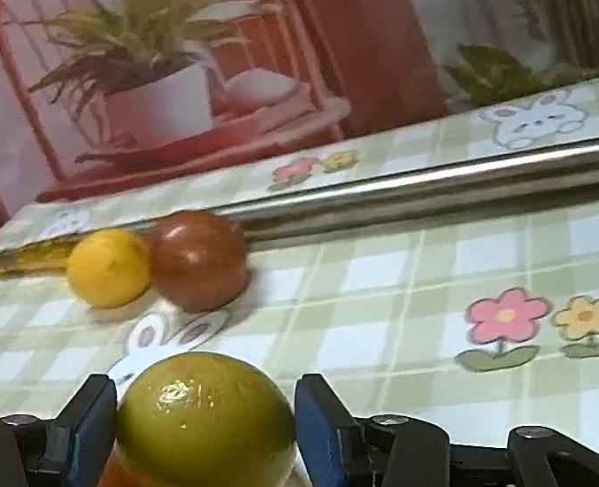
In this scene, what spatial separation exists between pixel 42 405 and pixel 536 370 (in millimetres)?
292

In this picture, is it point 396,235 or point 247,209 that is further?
point 247,209

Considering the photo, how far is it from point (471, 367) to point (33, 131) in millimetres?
756

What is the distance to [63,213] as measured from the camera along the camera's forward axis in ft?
2.298

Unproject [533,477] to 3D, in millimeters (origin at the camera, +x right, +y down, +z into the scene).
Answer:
(32, 30, 80)

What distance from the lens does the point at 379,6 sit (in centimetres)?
69.3

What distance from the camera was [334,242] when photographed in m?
0.426

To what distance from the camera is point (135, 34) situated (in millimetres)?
756

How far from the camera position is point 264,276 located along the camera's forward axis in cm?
42.4

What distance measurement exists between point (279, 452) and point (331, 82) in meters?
0.655

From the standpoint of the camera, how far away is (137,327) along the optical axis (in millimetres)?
426

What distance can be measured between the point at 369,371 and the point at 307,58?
50.9 cm

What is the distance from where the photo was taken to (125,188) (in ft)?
2.898

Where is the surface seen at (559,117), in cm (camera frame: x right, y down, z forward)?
(19.2, -9.0, 45.3)

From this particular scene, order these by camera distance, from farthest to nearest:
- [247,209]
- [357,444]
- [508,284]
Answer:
[247,209] > [508,284] > [357,444]

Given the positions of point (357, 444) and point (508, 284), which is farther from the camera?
point (508, 284)

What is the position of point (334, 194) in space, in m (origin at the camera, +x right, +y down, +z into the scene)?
(0.022, -0.031, 0.425)

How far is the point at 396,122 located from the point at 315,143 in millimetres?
103

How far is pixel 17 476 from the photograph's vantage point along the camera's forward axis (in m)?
0.078

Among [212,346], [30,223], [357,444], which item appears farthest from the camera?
[30,223]

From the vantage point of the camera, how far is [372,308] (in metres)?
0.356

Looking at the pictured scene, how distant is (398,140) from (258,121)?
0.303 metres
